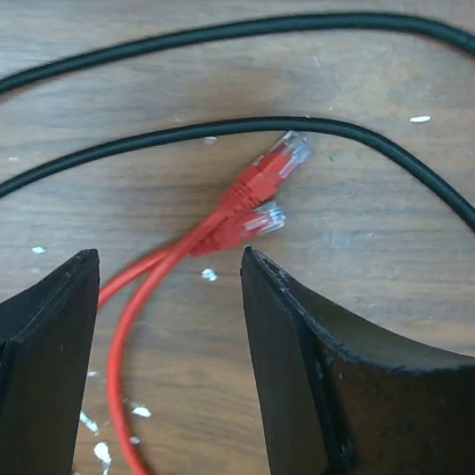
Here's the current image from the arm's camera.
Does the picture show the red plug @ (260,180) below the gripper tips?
No
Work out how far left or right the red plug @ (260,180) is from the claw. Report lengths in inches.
Right: 1.5 in
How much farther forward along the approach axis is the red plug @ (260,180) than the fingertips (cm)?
4.5 cm
